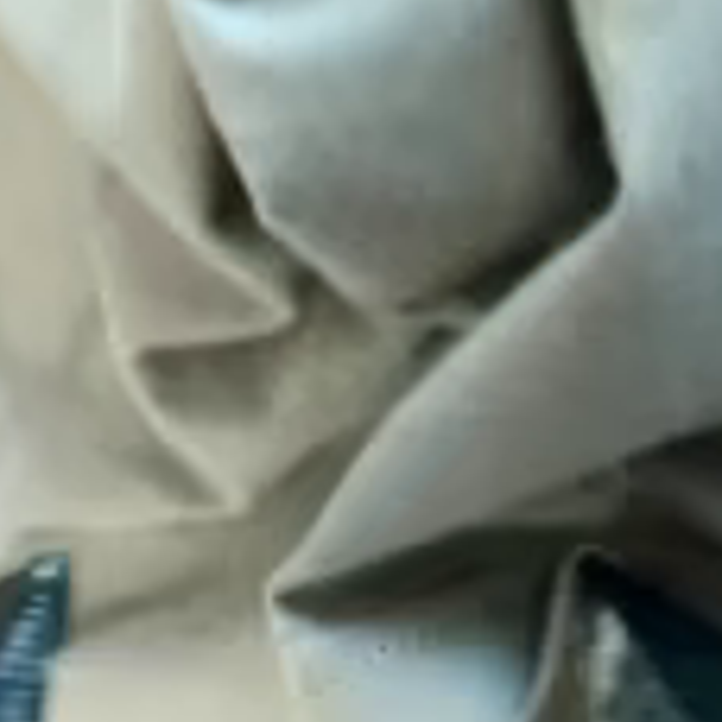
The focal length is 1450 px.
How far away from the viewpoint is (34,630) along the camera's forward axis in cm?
15.0

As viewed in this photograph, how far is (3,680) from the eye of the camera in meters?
0.139

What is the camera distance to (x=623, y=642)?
0.472 feet

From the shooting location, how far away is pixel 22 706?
0.147 m
